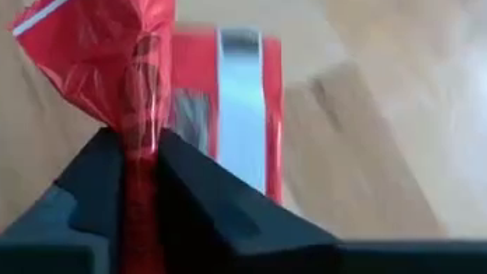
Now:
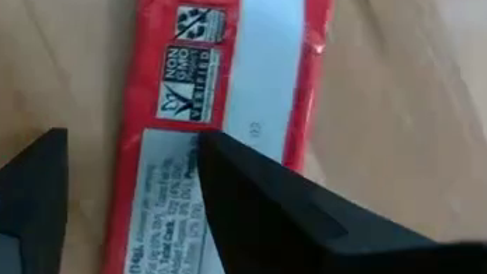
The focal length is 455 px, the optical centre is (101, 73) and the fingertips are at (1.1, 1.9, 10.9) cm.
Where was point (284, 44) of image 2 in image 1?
[253, 120]
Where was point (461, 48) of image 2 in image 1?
[397, 132]
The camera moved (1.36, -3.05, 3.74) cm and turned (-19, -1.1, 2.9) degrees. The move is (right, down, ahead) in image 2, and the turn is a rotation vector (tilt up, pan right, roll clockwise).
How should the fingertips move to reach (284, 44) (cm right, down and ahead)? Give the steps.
Same point in image 1: (253, 120)
Lens distortion: small
Without the rotation = (253, 120) rotated by (19, 1.1, -2.9) degrees = (265, -41)
Disparity in y = -41 − 44 = -85 px
Pixels from centre = -41 − 73 = -114 px
Depth = (focal length × move down − pixels from centre × move ahead) ÷ disparity = (455 × (-3.05) − (-114) × 3.74) ÷ (-85) = (-1387.75 − (-426.36)) ÷ (-85) = -961.39 ÷ (-85) = 11.3 cm
Right of the camera = (x − centre x) × depth ÷ focal length = (284 − 101) × 11.3 ÷ 455 = 4.5 cm
Down from the camera = (y − centre y) × depth ÷ focal length = (44 − 73) × 11.3 ÷ 455 = -0.7 cm
Offset = (right, down, depth) − fingertips = (4.5, -0.7, 11.3) − (1.1, 1.9, 10.9) = (3.4, -2.6, 0.4) cm
Is that point where the fingertips would close? no
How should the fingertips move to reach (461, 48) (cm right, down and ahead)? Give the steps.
Same point in image 1: (397, 132)
Lens distortion: small
Without the rotation = (397, 132) rotated by (19, 1.1, -2.9) degrees = (414, -37)
Disparity in y = -37 − 48 = -85 px
Pixels from centre = -37 − 73 = -110 px
Depth = (focal length × move down − pixels from centre × move ahead) ÷ disparity = (455 × (-3.05) − (-110) × 3.74) ÷ (-85) = (-1387.75 − (-411.4)) ÷ (-85) = -976.35 ÷ (-85) = 11.5 cm
Right of the camera = (x − centre x) × depth ÷ focal length = (461 − 101) × 11.5 ÷ 455 = 9.1 cm
Down from the camera = (y − centre y) × depth ÷ focal length = (48 − 73) × 11.5 ÷ 455 = -0.6 cm
Offset = (right, down, depth) − fingertips = (9.1, -0.6, 11.5) − (1.1, 1.9, 10.9) = (8.0, -2.5, 0.6) cm
Is that point where the fingertips would close? no
